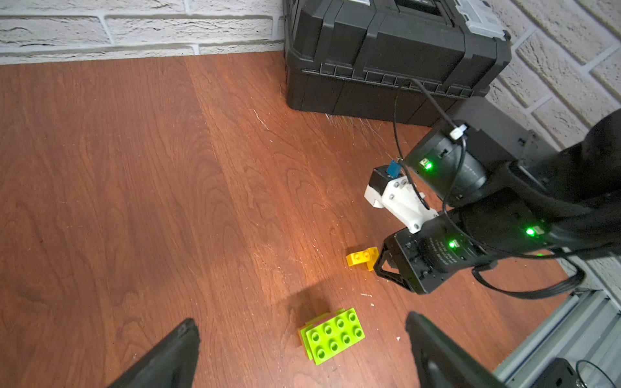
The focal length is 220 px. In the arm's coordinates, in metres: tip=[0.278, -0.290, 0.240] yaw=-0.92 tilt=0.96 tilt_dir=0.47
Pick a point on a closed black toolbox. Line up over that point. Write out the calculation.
Closed black toolbox: at (386, 50)
Going straight down, the gripper lands at: (265, 319)
Offset right in the image ≈ 0.160 m
Offset up in the image ≈ 0.373 m
Image right, in the arm's axes = (cos(yaw), sin(yaw)) = (cos(-0.92), sin(-0.92)) = (0.606, -0.796)
Image up, in the arm's axes = (-sin(yaw), cos(yaw)) = (0.796, 0.606)
Move = offset right · image right + offset up · image up = 0.160 · (0.606, -0.796) + 0.373 · (0.796, 0.606) = (0.394, 0.099) m
Target = tip + move = (0.278, -0.290) + (0.394, 0.099) = (0.672, -0.191) m
Distance to move = √(0.394² + 0.099²) = 0.406 m
Already lined up (within 0.02 m)? 0.406 ≥ 0.02, so no
